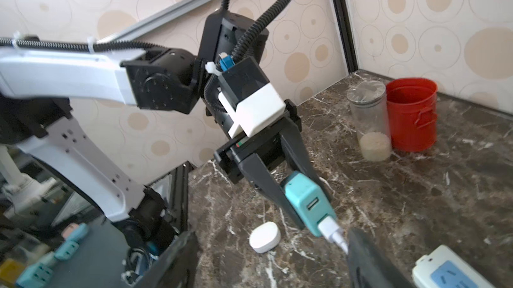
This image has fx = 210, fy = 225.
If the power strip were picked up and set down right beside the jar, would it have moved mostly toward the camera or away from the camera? away from the camera
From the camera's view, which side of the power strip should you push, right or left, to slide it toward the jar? right
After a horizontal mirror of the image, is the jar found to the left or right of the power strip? right
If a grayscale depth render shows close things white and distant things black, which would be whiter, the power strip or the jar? the power strip
